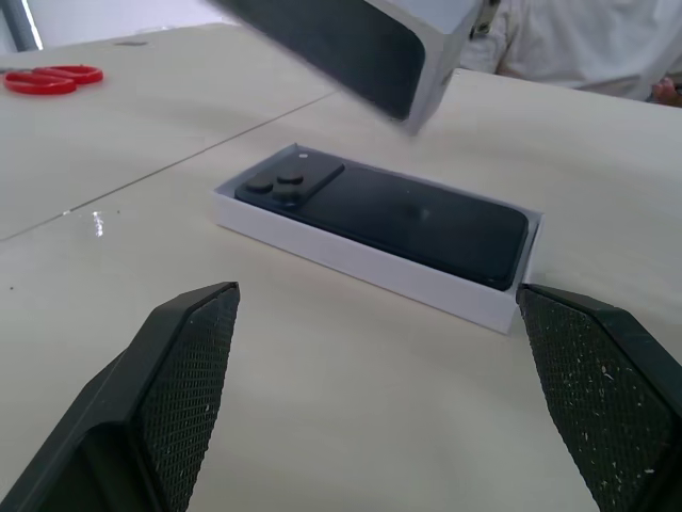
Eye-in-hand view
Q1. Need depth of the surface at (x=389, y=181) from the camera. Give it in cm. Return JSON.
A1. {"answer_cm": 26.7}

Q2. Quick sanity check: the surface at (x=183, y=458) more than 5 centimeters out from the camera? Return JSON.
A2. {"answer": true}

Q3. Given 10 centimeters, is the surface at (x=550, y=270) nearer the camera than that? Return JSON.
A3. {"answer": false}

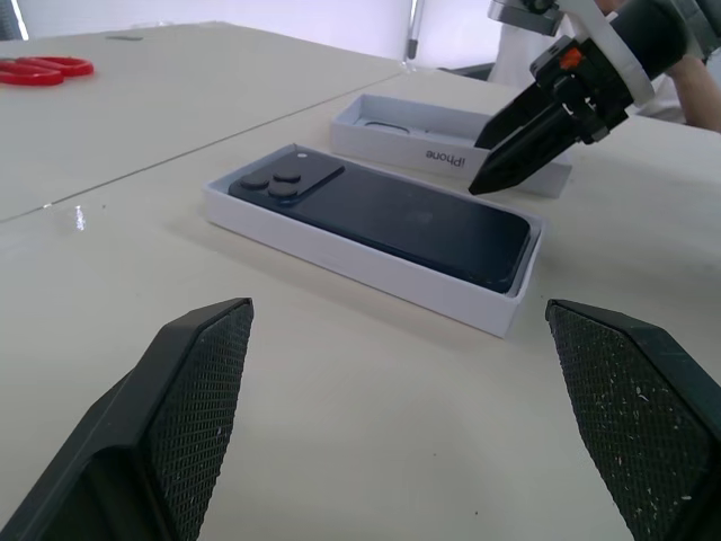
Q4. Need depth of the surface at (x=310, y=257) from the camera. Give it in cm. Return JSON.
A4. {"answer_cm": 22.8}

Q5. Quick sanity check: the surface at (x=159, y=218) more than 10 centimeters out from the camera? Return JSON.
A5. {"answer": true}

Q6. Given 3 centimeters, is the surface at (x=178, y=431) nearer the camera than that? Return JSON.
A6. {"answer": false}

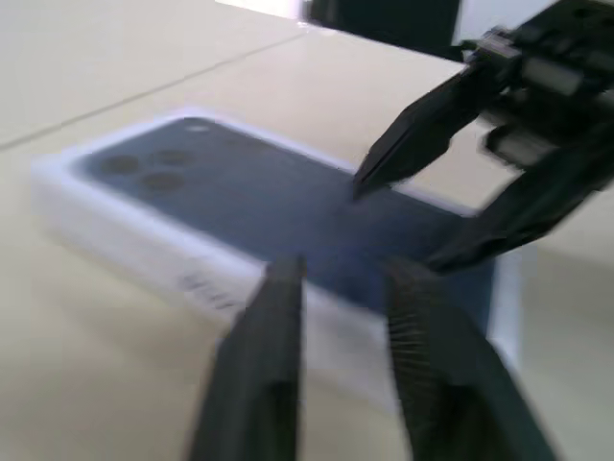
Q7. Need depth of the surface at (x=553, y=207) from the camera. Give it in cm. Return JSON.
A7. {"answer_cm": 11.7}

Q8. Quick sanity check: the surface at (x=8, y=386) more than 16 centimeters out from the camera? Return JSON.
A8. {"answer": false}

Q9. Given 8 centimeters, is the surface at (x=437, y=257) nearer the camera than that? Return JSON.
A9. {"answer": false}

